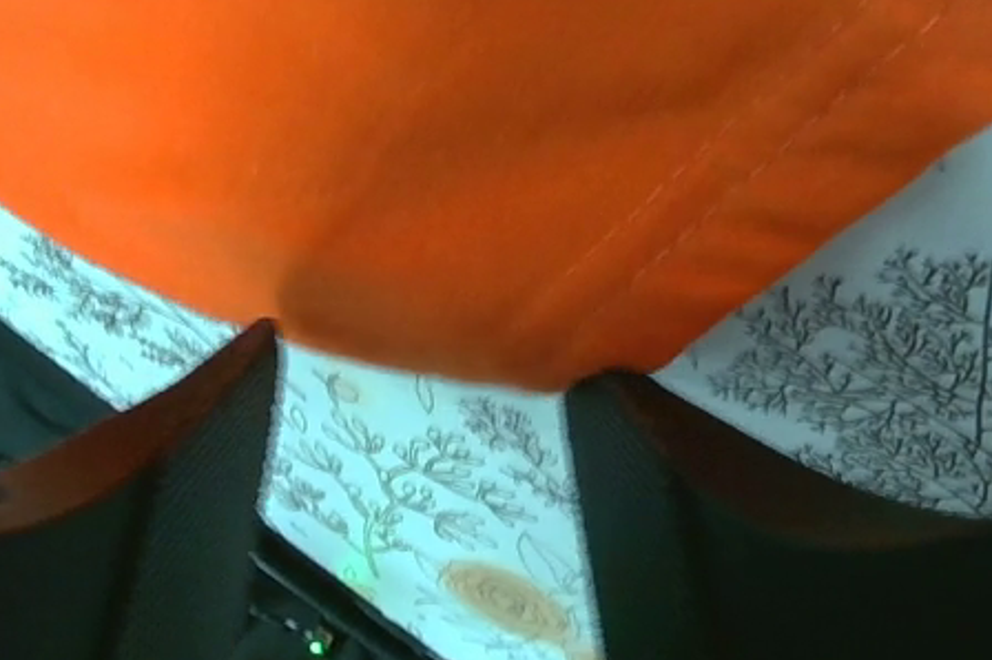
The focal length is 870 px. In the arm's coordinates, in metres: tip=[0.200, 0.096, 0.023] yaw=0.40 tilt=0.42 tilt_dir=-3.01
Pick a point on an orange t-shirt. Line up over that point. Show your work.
Orange t-shirt: pixel (457, 27)
Going straight down, the gripper lands at: (425, 323)
Gap right in the image ≈ 0.003 m
Gap up in the image ≈ 0.056 m
Image right, in the arm's axes = (cos(yaw), sin(yaw)) = (cos(0.40), sin(0.40)) = (0.921, 0.389)
Image up, in the arm's axes = (-sin(yaw), cos(yaw)) = (-0.389, 0.921)
Move = gap right · image right + gap up · image up = 0.003 · (0.921, 0.389) + 0.056 · (-0.389, 0.921) = (-0.019, 0.053) m
New position = tip + move = (0.200, 0.096) + (-0.019, 0.053) = (0.181, 0.149) m
Distance to move = √((-0.019)² + 0.053²) = 0.056 m
Already lined up (within 0.02 m)? 0.056 ≥ 0.02, so no
